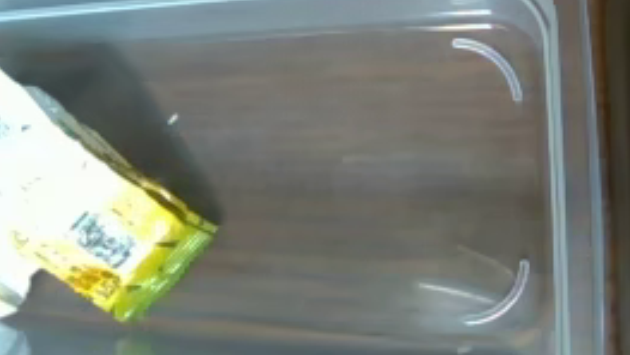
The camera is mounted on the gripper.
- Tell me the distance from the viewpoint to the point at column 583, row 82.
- 17.6 cm.
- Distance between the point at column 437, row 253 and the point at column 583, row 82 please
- 12.0 cm.
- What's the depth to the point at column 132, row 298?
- 30.8 cm.
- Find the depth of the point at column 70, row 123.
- 28.5 cm.
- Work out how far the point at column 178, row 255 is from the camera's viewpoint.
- 30.3 cm.
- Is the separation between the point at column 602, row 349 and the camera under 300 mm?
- Yes.
